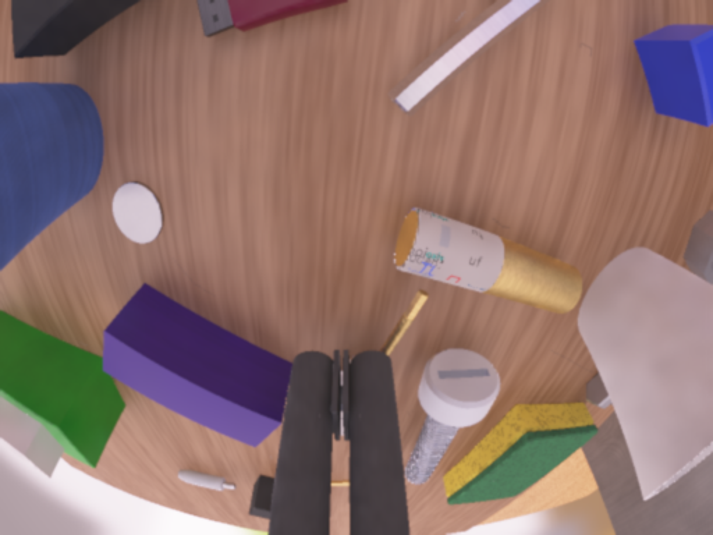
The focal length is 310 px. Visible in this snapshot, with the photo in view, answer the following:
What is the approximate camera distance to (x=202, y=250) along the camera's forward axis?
9.9 centimetres

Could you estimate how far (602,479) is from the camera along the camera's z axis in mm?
370

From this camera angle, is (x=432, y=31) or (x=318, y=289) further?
(x=318, y=289)

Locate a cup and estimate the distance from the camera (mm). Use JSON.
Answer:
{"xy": [655, 361], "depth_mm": 64}

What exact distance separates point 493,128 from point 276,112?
2.45 inches

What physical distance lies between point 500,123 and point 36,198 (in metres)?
0.132

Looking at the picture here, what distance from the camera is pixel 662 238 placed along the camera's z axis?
0.096 metres

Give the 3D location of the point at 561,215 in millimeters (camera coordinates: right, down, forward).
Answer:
(72, -18, 93)

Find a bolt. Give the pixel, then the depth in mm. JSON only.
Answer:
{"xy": [450, 404], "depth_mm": 98}

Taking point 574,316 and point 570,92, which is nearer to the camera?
point 570,92

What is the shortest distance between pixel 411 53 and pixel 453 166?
0.035 meters

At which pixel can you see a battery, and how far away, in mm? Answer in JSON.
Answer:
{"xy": [485, 262], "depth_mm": 82}

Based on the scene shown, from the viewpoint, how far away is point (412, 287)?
107mm

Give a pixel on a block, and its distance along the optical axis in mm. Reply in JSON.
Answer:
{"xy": [197, 367], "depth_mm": 96}

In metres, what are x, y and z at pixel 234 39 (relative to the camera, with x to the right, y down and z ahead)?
(-0.034, -0.063, 0.066)

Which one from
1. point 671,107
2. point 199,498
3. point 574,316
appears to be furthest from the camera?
point 199,498

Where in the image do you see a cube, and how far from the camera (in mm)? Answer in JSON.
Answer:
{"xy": [262, 496], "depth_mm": 176}

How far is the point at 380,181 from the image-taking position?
0.290 ft

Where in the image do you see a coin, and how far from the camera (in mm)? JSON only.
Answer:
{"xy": [138, 212], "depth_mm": 89}

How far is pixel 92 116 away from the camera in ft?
0.226

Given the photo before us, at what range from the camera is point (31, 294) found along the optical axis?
0.363 feet

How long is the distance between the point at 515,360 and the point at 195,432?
19.0 cm

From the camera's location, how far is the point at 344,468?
0.181 meters
